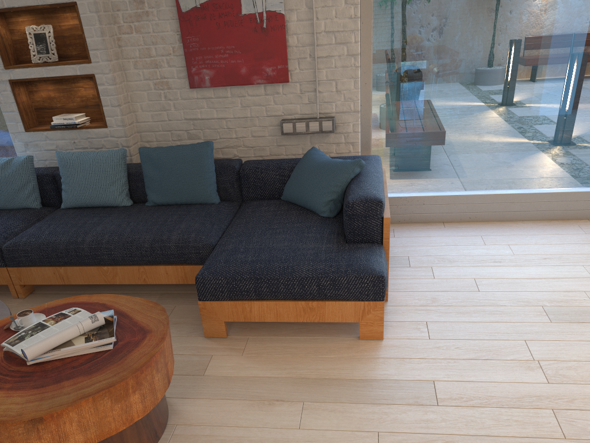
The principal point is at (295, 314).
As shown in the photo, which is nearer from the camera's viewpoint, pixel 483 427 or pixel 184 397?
pixel 483 427

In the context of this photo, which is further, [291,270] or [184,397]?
[291,270]

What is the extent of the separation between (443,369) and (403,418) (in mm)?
416

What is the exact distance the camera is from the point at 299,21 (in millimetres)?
3440

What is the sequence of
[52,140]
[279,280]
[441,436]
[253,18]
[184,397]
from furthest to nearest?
[52,140] > [253,18] > [279,280] > [184,397] > [441,436]

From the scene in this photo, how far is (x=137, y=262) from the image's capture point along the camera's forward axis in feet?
10.3

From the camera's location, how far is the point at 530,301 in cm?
293

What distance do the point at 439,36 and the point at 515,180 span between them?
1.21 metres

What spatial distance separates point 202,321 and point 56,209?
1.89 metres

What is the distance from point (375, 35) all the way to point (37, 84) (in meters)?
2.58

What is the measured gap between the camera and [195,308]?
3.14 meters

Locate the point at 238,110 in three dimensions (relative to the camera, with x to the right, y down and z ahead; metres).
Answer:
(-0.42, -1.54, 3.79)

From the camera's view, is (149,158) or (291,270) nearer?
(291,270)

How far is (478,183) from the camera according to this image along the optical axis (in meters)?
3.94

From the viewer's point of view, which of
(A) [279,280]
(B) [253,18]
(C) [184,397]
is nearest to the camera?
(C) [184,397]

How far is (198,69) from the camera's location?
3649 millimetres

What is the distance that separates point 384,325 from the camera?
2.83m

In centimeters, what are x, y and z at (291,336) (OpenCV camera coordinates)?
(-2, 12, 279)

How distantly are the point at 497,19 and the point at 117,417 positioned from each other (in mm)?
3460

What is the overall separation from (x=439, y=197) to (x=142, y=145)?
240 centimetres

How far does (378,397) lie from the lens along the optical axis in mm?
2303

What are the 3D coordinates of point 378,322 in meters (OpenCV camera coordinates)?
(0.44, 0.04, 2.65)

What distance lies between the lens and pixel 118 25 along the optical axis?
3.59m
